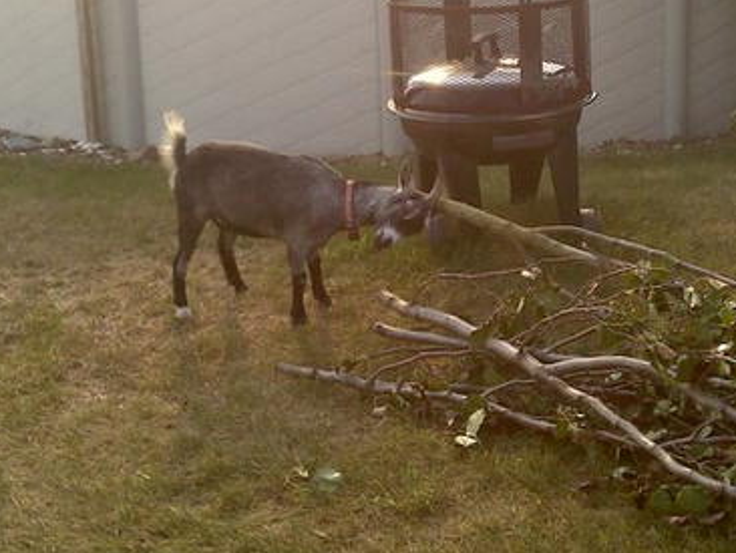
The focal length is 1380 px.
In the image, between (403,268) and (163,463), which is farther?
(403,268)

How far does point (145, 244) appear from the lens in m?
7.29

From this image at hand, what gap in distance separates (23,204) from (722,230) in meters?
4.21

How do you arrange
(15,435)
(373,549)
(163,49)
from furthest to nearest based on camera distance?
(163,49) > (15,435) > (373,549)

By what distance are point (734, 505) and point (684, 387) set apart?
0.37 metres

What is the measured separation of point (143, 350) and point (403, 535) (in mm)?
2013

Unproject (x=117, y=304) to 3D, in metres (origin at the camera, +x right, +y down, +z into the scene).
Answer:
(-1.15, 0.13, 6.36)

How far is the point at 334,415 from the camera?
4952mm

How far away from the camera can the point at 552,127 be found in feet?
19.8

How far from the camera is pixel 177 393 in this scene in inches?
208

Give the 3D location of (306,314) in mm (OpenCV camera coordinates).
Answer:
(-264, 164, 5966)

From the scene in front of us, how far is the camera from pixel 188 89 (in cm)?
974

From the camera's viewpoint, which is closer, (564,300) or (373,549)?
(373,549)

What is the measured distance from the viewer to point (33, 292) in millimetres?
6636

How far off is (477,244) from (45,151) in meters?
4.82

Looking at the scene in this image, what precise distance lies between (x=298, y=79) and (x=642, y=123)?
2358 mm

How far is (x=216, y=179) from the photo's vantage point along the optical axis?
595cm

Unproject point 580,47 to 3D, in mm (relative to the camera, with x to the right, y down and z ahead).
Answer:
(959, -1036, 6156)

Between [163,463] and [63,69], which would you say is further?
[63,69]

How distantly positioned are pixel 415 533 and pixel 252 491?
608mm

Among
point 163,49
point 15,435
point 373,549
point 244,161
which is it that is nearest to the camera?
point 373,549

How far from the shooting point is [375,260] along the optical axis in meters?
6.57

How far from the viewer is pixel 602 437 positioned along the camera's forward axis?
4.32 metres
